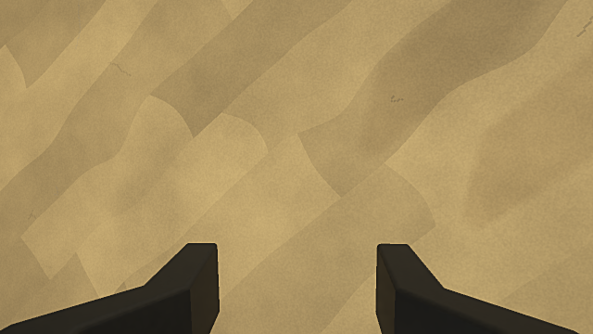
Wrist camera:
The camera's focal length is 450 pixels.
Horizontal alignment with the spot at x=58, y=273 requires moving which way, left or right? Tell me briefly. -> Aligning the TCP with the spot at x=58, y=273 requires a shift to the left.
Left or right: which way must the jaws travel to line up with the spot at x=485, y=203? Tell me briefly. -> With respect to the fingers, the spot at x=485, y=203 is located on the right.
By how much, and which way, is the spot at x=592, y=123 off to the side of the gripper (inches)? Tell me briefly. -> Measured sideways from the fingers, the position of the spot at x=592, y=123 is 3.5 inches right.
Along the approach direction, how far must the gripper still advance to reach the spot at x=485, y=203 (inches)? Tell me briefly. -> Looking down the gripper's axis, the fingertips are behind the spot at x=485, y=203 by 0.7 inches.
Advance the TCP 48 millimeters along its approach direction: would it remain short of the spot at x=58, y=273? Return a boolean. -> true
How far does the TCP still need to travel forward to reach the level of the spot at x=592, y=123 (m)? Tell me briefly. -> The axial distance from the jaws to the spot at x=592, y=123 is 0.014 meters.
